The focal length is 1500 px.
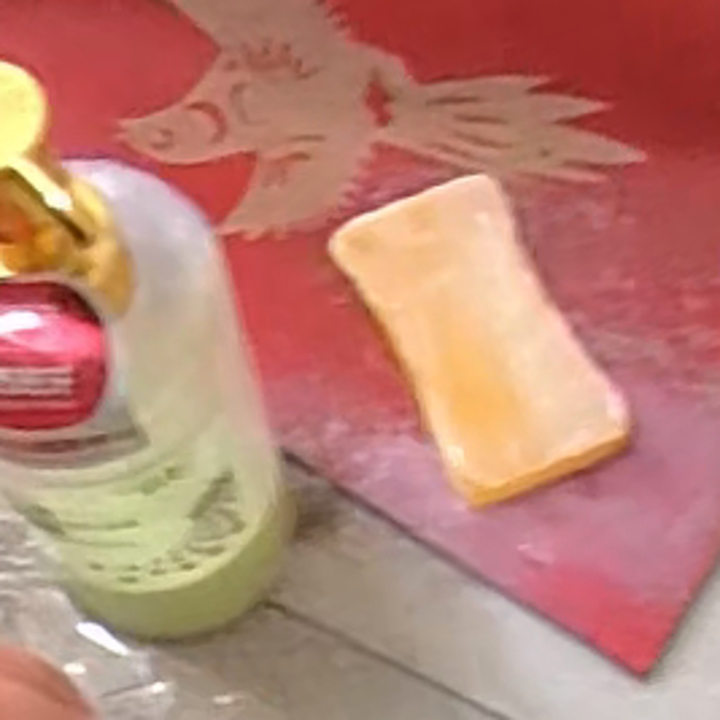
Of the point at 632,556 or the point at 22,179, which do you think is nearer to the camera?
the point at 22,179

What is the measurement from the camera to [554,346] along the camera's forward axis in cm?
46.6

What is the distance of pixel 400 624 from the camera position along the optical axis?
445 mm

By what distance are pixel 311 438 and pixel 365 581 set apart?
0.162 feet

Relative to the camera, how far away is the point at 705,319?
48.1 centimetres

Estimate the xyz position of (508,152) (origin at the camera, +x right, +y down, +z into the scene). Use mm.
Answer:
(50, -70, 511)

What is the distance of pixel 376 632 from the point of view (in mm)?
445

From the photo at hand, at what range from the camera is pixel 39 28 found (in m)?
0.537

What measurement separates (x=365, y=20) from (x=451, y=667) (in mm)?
220

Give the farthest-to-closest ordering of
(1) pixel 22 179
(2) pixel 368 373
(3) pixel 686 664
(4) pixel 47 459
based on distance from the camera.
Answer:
(2) pixel 368 373 → (3) pixel 686 664 → (4) pixel 47 459 → (1) pixel 22 179

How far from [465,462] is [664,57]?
156 millimetres

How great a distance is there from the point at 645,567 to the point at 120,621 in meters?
0.159

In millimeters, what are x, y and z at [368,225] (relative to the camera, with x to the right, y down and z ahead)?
(3, -43, 491)

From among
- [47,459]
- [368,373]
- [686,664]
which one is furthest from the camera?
[368,373]

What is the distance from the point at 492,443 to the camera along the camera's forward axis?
1.495ft

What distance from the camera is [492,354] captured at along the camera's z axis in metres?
0.465

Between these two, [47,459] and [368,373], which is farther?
[368,373]

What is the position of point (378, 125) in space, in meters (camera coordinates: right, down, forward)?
(0.006, -0.079, 0.516)

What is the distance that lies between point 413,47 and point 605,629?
0.678ft

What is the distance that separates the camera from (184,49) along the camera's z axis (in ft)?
1.711

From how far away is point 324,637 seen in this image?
446mm

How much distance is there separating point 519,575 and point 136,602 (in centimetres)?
11.5
